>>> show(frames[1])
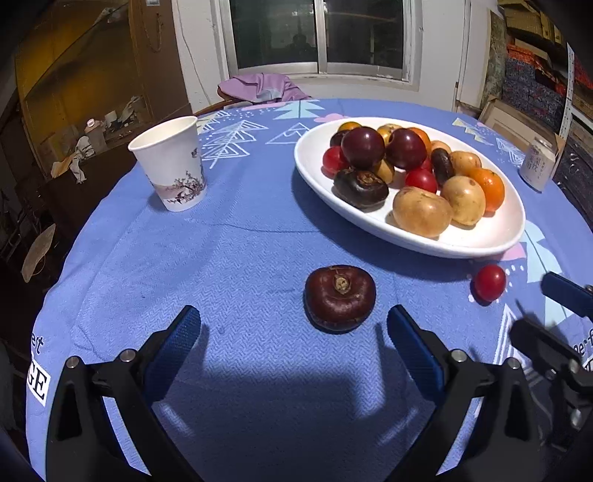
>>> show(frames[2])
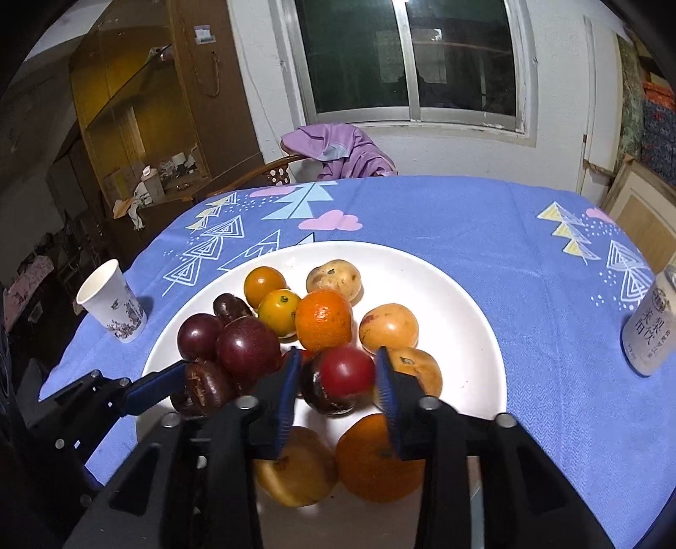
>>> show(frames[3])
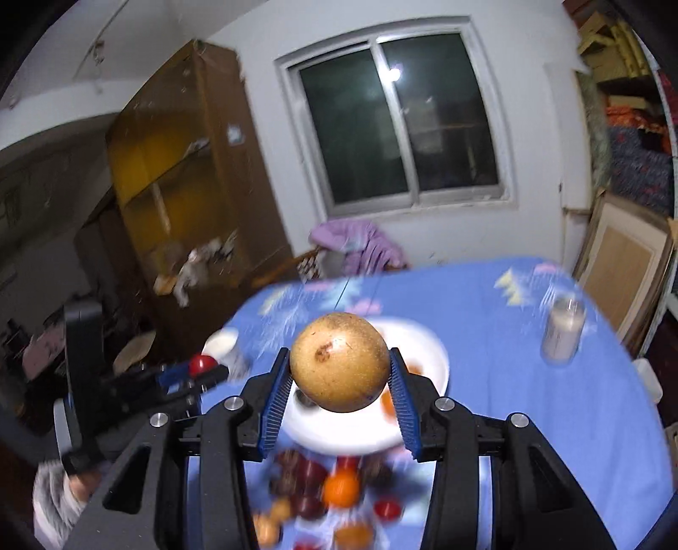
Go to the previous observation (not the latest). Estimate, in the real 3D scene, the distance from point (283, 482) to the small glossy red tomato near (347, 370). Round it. Measured point to point, point (283, 482) and the small glossy red tomato near (347, 370) are 6 centimeters apart.
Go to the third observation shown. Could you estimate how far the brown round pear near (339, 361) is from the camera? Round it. The brown round pear near (339, 361) is at a depth of 10 centimeters.
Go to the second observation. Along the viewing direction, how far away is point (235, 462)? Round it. The z-distance from the camera to point (235, 462) is 5 centimeters.
